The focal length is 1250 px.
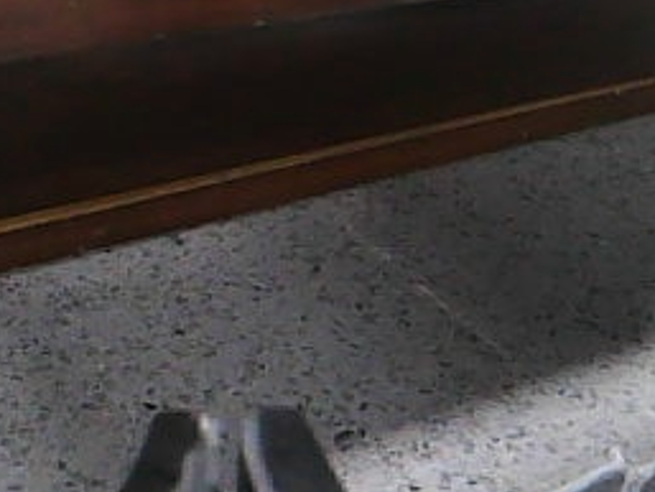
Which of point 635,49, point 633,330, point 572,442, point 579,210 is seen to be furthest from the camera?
point 635,49

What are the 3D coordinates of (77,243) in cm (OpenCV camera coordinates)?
(-6.3, -0.1, 31.3)

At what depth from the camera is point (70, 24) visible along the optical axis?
0.152 metres

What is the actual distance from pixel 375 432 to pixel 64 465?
67mm

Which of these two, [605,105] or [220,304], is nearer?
[220,304]

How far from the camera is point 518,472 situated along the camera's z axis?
0.896ft

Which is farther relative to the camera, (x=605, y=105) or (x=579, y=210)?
(x=605, y=105)

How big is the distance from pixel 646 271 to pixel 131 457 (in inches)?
6.13

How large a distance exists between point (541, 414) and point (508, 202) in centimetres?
9.3

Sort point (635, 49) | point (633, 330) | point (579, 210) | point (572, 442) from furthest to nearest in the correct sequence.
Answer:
point (635, 49) > point (579, 210) > point (633, 330) > point (572, 442)

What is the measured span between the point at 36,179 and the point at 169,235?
0.142ft

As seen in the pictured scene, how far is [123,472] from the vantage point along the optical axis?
0.840ft

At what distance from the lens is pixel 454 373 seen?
0.978 ft

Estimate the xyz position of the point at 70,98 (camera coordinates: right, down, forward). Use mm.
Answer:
(-61, -35, 294)

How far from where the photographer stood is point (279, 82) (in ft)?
1.084

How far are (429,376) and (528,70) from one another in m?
0.128

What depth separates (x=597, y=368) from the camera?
0.307m

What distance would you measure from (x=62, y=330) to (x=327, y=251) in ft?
0.252

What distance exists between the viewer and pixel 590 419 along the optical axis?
29.0 centimetres

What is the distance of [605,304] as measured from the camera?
0.330m

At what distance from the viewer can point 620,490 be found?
0.931ft

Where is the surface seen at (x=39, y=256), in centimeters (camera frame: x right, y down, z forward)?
(-7.2, 0.3, 30.9)
